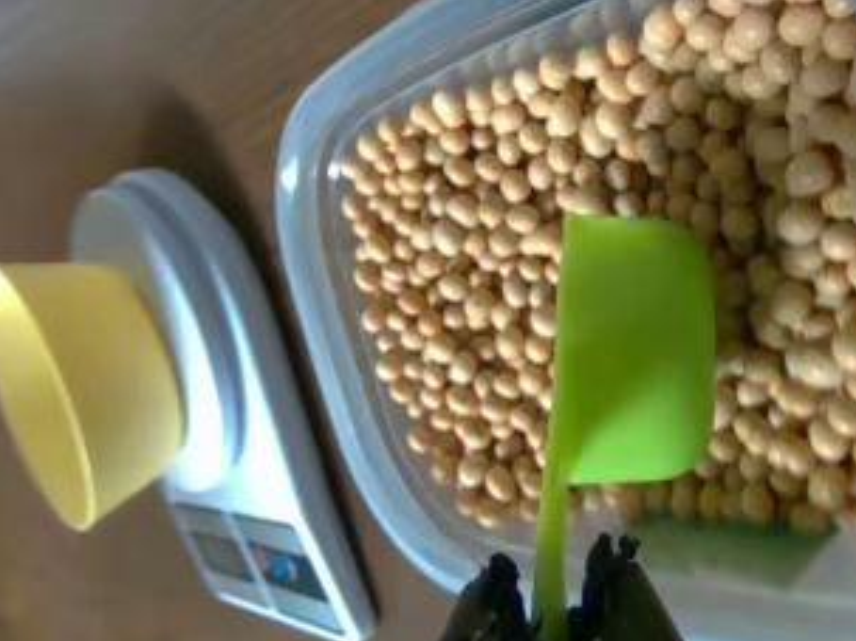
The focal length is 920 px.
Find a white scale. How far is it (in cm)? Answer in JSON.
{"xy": [244, 481], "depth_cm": 40.0}
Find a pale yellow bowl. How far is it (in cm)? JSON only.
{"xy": [74, 348], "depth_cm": 34.7}
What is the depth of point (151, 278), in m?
0.371
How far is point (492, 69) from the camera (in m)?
0.170
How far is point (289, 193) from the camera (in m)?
0.204
